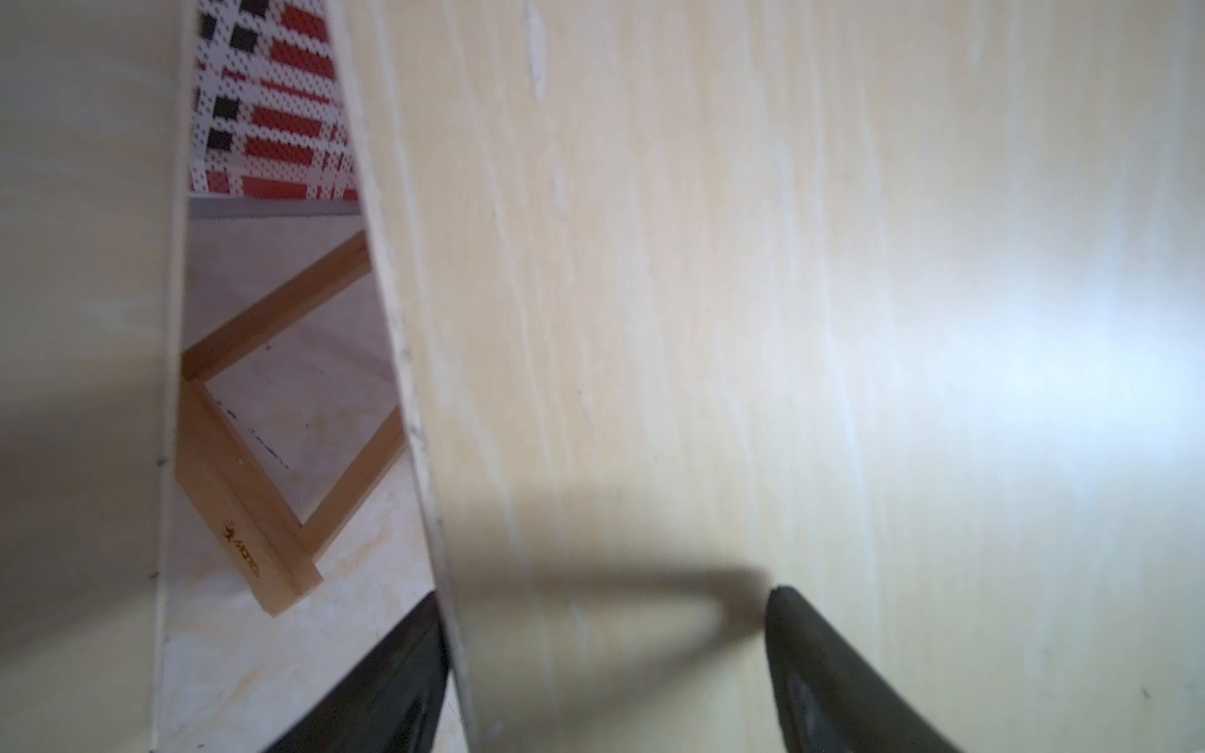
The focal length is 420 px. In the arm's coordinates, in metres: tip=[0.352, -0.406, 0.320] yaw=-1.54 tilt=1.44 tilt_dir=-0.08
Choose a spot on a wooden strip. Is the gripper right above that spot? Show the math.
Wooden strip: pixel (278, 304)
Spot straight below the gripper: (609, 611)
Offset right in the image ≈ -0.143 m
Offset up in the image ≈ 0.202 m
Image right, in the arm's axes = (cos(yaw), sin(yaw)) = (cos(-1.54), sin(-1.54)) = (0.031, -1.000)
Image up, in the arm's axes = (-sin(yaw), cos(yaw)) = (1.000, 0.031)
Move = offset right · image right + offset up · image up = -0.143 · (0.031, -1.000) + 0.202 · (1.000, 0.031) = (0.198, 0.149) m
New position = tip + move = (0.352, -0.406) + (0.198, 0.149) = (0.550, -0.257) m
Distance to move = √(0.198² + 0.149²) = 0.248 m
Lined up (within 0.02 m)? 0.248 ≥ 0.02, so no
